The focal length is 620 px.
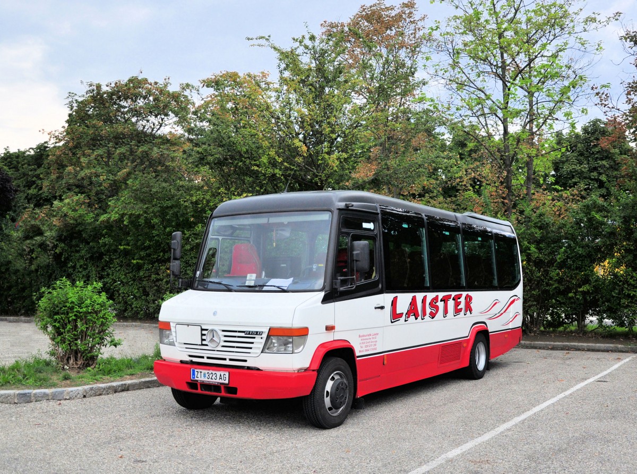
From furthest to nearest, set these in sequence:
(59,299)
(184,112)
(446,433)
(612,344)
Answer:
(184,112) → (612,344) → (59,299) → (446,433)

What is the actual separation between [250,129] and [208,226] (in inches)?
434

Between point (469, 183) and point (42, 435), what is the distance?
29.3 metres

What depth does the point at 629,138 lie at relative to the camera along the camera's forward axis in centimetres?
1706

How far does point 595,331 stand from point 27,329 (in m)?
17.5

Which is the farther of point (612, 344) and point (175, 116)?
point (175, 116)

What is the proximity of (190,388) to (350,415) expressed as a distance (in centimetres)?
206

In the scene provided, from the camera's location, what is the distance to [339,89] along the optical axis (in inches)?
771

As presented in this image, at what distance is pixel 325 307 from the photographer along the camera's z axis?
7039 mm

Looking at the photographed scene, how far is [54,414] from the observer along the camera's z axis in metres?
7.69

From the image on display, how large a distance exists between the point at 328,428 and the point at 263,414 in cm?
116

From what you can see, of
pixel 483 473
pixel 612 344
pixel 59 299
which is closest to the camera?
pixel 483 473

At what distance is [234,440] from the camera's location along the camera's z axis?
649cm

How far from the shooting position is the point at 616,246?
15469 mm

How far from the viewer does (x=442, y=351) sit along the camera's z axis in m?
9.80

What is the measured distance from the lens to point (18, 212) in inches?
1516

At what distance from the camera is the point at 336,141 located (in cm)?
1980

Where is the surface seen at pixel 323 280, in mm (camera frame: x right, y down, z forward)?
(59, 510, 7176)

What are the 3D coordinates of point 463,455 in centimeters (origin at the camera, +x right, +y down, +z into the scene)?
(138, 208, 587)

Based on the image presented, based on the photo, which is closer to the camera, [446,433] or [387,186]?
[446,433]

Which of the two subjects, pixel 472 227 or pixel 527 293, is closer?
pixel 472 227

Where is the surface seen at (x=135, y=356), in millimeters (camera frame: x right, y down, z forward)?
(-3537, 2309, 11883)

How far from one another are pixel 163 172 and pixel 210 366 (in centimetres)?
2285
